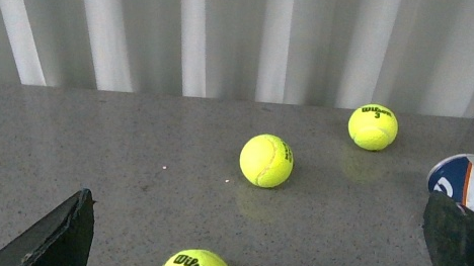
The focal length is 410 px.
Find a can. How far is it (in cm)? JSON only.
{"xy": [465, 176], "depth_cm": 40.8}
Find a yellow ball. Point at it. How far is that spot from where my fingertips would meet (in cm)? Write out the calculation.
Where the fingertips would meet: pixel (253, 207), depth ≈ 10.2 cm
Yellow ball: pixel (373, 121), depth ≈ 58.1 cm
Forward = object depth - fingertip depth = 58.1 - 10.2 = 47.9 cm
Right of the fingertips ≈ 21.4 cm
Down from the fingertips ≈ -2.2 cm
Total distance = sqrt(forward^2 + right^2 + down^2) = sqrt(47.9^2 + 21.4^2 + (-2.2)^2) = 52.5 cm
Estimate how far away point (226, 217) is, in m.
0.47
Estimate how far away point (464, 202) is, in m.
0.39
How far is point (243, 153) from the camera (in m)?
0.52
